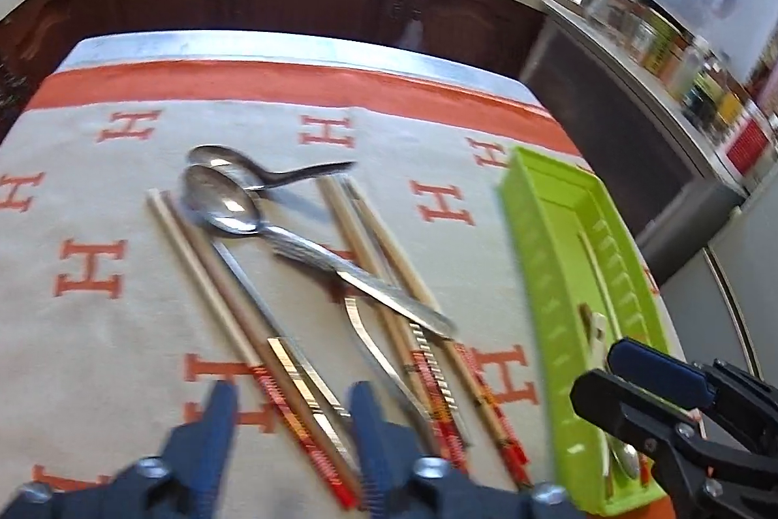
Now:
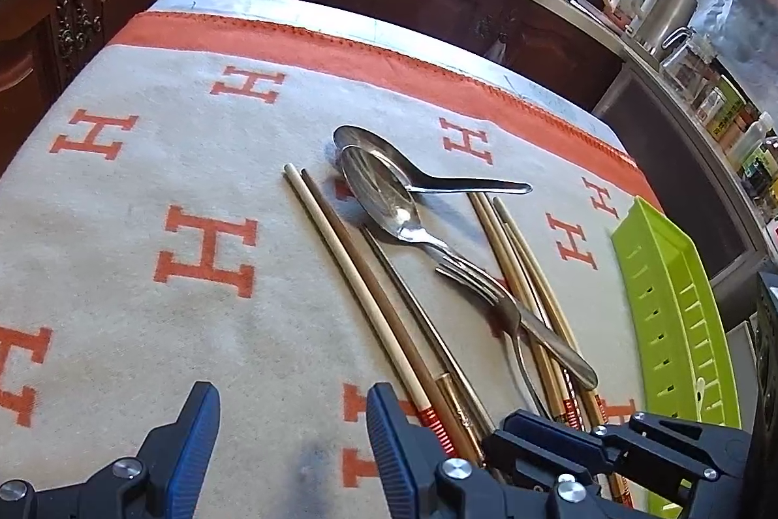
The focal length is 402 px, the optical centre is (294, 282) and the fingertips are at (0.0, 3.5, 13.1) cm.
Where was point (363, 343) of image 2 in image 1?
[202, 320]
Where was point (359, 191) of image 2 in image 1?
[200, 200]
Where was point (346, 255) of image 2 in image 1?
[190, 254]
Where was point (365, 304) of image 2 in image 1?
[204, 290]
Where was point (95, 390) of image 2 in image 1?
[20, 376]
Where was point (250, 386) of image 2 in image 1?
[117, 361]
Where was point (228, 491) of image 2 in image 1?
[105, 437]
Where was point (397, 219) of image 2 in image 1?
[232, 217]
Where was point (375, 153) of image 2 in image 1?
[217, 165]
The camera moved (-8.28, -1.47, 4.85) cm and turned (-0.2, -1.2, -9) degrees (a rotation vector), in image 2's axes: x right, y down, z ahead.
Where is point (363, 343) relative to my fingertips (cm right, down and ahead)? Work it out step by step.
Same point in image 1: (202, 320)
Lens distortion: small
With the camera's turn undone = (202, 320) rotated by (0.2, 1.2, 9) degrees = (206, 304)
Parallax in x = 206 - 363 = -157 px
Pixels from centre = 206 - 294 = -88 px
Depth = (focal length * move right - pixels from centre * move ahead) / parallax = (402 * (-8.28) - (-88) * 4.85) / (-157) = (-3328.56 - (-426.8)) / (-157) = -2901.76 / (-157) = 18.5 cm
Right of the camera = (x - centre x) * depth / focal length = (363 - 294) * 18.5 / 402 = 3.2 cm
Down from the camera = (y - centre y) * depth / focal length = (343 - 282) * 18.5 / 402 = 2.8 cm
From the fingertips = (right, down, depth) - fingertips = (3.2, 2.8, 18.5) - (0.0, 3.5, 13.1) = (3.2, -0.7, 5.4) cm
Between the fingers? no
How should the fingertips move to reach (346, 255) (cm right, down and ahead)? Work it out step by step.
Same point in image 1: (190, 254)
Lens distortion: small
With the camera's turn undone = (190, 254) rotated by (0.2, 1.2, 9) degrees = (205, 238)
Parallax in x = 205 - 346 = -141 px
Pixels from centre = 205 - 294 = -89 px
Depth = (focal length * move right - pixels from centre * move ahead) / parallax = (402 * (-8.28) - (-89) * 4.85) / (-141) = (-3328.56 - (-431.65)) / (-141) = -2896.91 / (-141) = 20.5 cm
Right of the camera = (x - centre x) * depth / focal length = (346 - 294) * 20.5 / 402 = 2.7 cm
Down from the camera = (y - centre y) * depth / focal length = (255 - 282) * 20.5 / 402 = -1.4 cm
From the fingertips = (right, down, depth) - fingertips = (2.7, -1.4, 20.5) - (0.0, 3.5, 13.1) = (2.7, -4.9, 7.4) cm
Between the fingers? no
